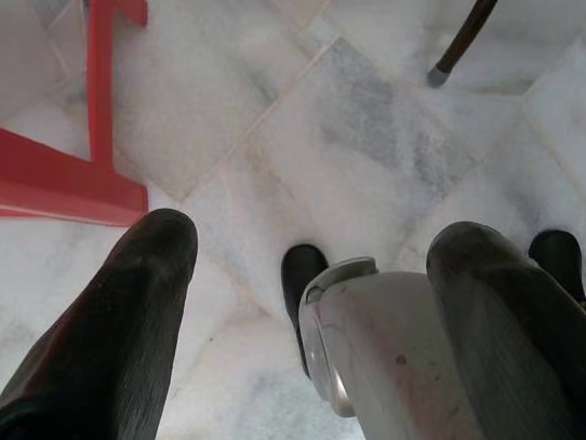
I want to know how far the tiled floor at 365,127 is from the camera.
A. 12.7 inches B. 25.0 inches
B.

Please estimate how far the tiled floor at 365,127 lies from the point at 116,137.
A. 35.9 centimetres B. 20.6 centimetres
A.

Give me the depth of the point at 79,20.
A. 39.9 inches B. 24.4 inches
B.

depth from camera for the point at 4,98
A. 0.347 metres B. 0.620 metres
B.

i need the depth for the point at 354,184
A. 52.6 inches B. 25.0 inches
B.

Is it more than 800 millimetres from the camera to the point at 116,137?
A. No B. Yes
A.

